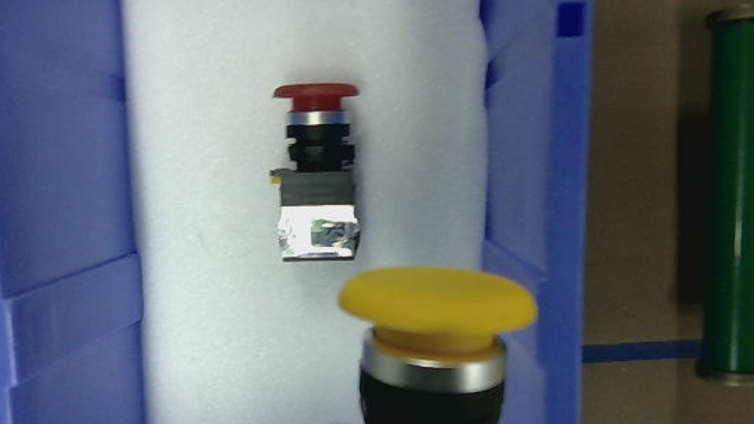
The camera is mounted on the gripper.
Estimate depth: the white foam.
~32.1 cm.
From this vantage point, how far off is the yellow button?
~13.7 cm.
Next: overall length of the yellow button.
~4.4 cm.
